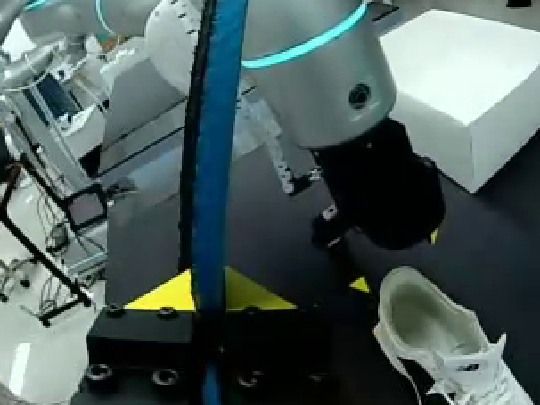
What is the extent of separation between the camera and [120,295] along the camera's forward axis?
2.343 ft

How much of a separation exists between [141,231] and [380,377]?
637mm

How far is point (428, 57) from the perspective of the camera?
2.035ft

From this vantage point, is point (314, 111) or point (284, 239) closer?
point (314, 111)

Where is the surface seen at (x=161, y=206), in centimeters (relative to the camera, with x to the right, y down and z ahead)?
(-26.5, 1.3, 89.7)

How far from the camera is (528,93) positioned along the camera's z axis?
484 mm

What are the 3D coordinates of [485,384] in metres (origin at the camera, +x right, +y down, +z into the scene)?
(0.205, 0.178, 0.280)

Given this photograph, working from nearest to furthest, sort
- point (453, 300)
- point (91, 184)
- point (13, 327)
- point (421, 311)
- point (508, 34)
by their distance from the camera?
point (421, 311), point (453, 300), point (508, 34), point (91, 184), point (13, 327)

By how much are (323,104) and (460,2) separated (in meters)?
3.484

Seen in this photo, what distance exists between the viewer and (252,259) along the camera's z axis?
0.660 meters

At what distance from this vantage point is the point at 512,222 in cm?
48.1

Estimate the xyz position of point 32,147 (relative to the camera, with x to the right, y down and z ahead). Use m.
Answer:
(-1.323, -0.268, 1.786)

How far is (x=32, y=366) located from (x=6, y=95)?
1.501m

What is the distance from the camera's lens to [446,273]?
48.4cm

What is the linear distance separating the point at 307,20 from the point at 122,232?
0.811 meters

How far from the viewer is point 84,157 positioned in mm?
2368

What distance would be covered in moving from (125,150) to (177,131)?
22.3cm

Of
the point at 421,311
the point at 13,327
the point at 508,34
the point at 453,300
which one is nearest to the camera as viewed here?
the point at 421,311

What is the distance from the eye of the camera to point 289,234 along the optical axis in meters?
0.669

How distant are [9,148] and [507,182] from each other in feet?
7.940

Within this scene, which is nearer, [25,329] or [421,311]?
[421,311]

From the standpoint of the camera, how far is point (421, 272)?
50.4 cm

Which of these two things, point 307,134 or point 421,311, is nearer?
point 307,134
